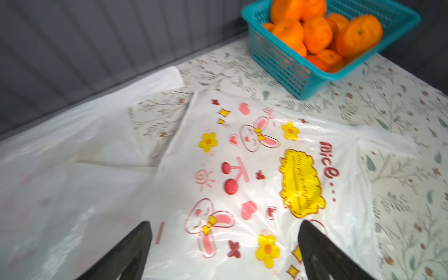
> Quick one: is the plastic bag @ x=259, y=167 leftward of the tool tip?
No
> Camera view: the teal basket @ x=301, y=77 left or right of the gripper?
Right
> Determine, in the wrist camera frame, whether the TCP must shift up or down to point straight at the teal basket.
Up
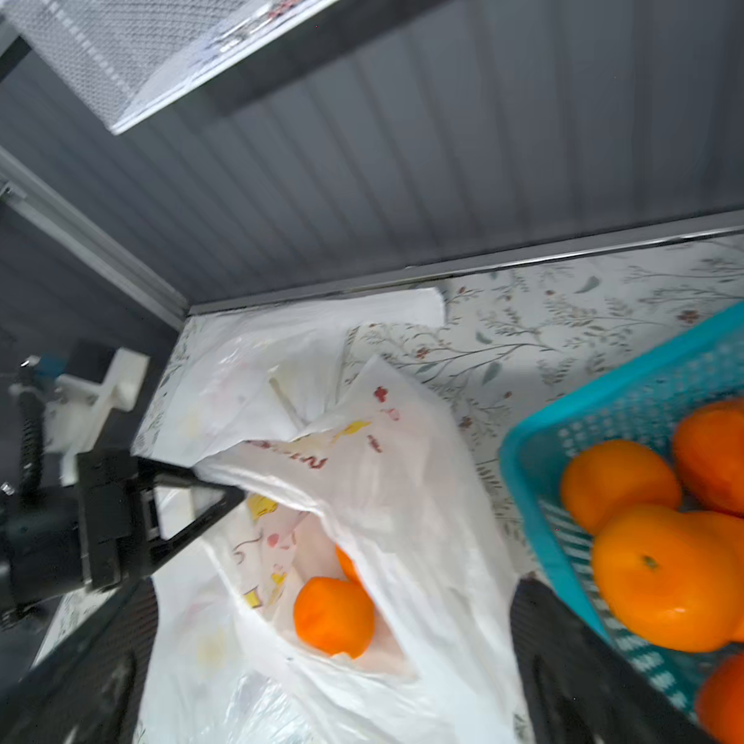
> Quick one: is the teal basket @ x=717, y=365 leftward of the tool tip?
No
> Camera view: the plastic bag @ x=457, y=695 left or right of the gripper?
Right
> Determine, in the wrist camera frame, whether the TCP must shift up or down to point straight at the plastic bag @ x=457, y=695.
Down
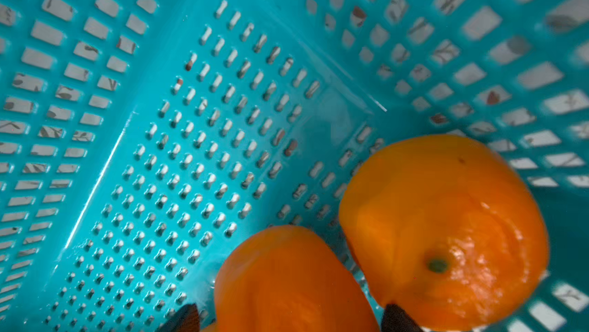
> Quick one: is the teal basket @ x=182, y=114 leftward of the tool tip?
Yes
> Determine, in the wrist camera frame, whether the TCP must shift up or down to point straight at the teal basket.
Up
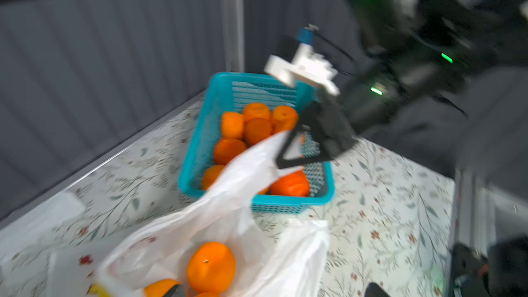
> Determine, in the wrist camera frame, whether the TCP must shift up or down to point straight at the plastic bag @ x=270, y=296.
Down
